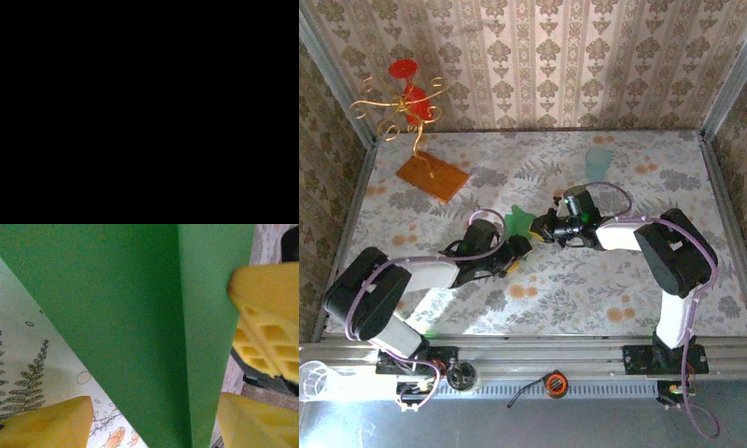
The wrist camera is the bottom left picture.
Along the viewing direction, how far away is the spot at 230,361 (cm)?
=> approx. 36.9 centimeters
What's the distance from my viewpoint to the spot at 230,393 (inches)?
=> approx. 3.4 inches
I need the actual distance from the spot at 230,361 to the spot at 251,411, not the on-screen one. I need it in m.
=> approx. 0.324 meters
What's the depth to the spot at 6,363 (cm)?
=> approx. 7.1 centimeters
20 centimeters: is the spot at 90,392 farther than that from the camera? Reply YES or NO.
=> NO
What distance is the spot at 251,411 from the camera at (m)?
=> approx. 0.069 meters
